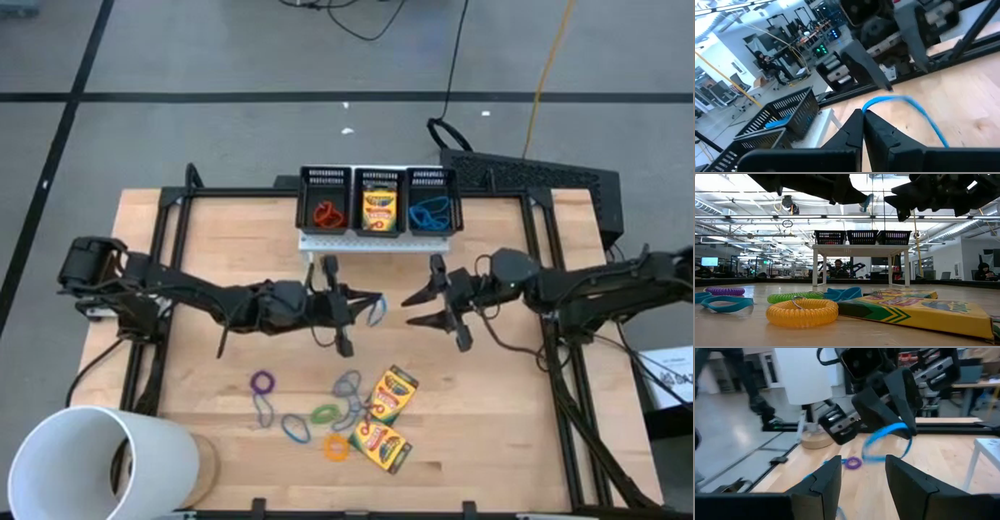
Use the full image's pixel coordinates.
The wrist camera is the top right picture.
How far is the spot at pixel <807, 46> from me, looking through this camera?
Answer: 467.3 centimetres
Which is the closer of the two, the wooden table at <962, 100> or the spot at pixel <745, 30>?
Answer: the wooden table at <962, 100>
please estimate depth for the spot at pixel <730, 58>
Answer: 474.6 centimetres
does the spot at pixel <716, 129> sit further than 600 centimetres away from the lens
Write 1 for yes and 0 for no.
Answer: 0
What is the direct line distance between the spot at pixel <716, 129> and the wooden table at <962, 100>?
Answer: 539.0 centimetres
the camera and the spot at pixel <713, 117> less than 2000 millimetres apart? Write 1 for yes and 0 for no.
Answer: 0
